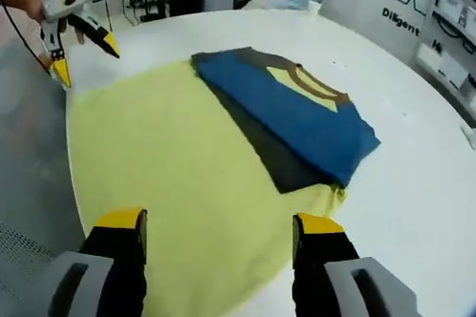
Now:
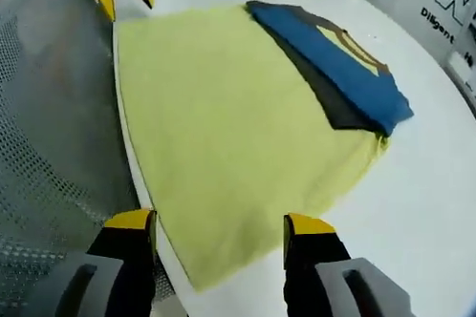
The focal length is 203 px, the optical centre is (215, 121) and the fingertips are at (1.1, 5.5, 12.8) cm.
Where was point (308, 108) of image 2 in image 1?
[251, 175]
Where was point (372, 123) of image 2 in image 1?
[326, 177]
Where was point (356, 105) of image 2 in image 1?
[306, 159]
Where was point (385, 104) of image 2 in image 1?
[343, 148]
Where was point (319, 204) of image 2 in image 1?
[265, 276]
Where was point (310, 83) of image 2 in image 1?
[254, 144]
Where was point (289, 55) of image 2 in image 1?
[232, 115]
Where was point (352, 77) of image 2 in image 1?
[303, 124]
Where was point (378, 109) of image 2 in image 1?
[334, 157]
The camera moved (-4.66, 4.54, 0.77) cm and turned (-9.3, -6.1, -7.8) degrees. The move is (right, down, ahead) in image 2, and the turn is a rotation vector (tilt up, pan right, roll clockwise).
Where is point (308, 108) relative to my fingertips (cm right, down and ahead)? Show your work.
In image 1: (251, 175)
Lens distortion: too large to triangulate
Estimated depth ~ 20.7 cm
Right of the camera ~ 10.2 cm
Down from the camera ~ -1.4 cm
Offset = (right, down, depth) - fingertips = (10.2, -1.4, 20.7) - (1.1, 5.5, 12.8) = (9.1, -6.9, 7.9) cm
Between the fingers? no
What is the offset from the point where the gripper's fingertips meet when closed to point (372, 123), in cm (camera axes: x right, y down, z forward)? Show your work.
In image 1: (326, 177)
Lens distortion: too large to triangulate
Estimated depth ~ 19.0 cm
Right of the camera ~ 18.8 cm
Down from the camera ~ 0.3 cm
Offset = (right, down, depth) - fingertips = (18.8, 0.3, 19.0) - (1.1, 5.5, 12.8) = (17.7, -5.2, 6.2) cm
Between the fingers? no
